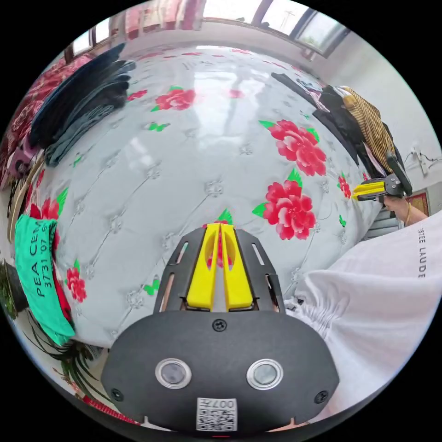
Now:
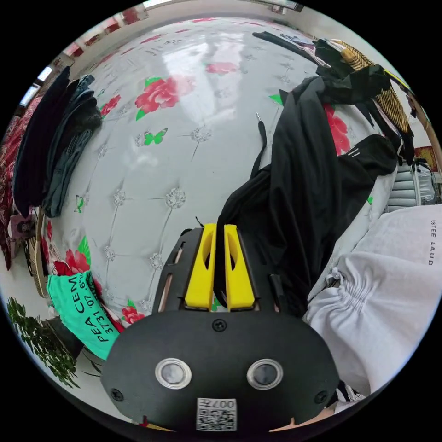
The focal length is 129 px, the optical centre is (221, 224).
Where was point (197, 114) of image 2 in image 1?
[196, 120]
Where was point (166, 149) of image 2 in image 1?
[162, 137]
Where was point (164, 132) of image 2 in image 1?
[166, 125]
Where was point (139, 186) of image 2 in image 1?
[129, 157]
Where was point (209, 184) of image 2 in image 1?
[184, 169]
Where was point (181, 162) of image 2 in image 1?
[169, 149]
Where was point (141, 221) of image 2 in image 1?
[118, 185]
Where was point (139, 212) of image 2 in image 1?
[120, 177]
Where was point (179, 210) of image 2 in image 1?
[152, 183]
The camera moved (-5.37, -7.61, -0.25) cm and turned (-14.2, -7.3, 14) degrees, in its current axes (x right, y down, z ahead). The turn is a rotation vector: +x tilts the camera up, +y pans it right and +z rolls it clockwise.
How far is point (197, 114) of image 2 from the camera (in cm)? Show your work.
Match in image 1: (196, 120)
Lens distortion: too large to triangulate
Estimated depth ≈ 20.3 cm
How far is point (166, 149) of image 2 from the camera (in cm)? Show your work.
Match in image 1: (162, 137)
Lens distortion: too large to triangulate
Estimated depth ≈ 20.8 cm
